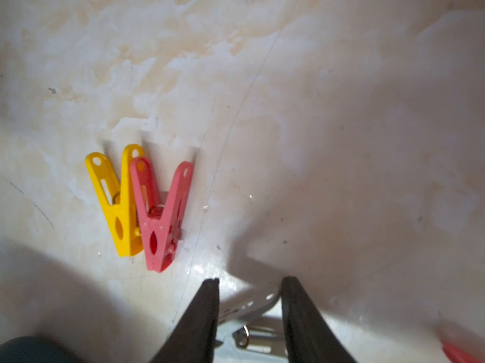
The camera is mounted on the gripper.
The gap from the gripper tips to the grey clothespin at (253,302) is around 13 mm.
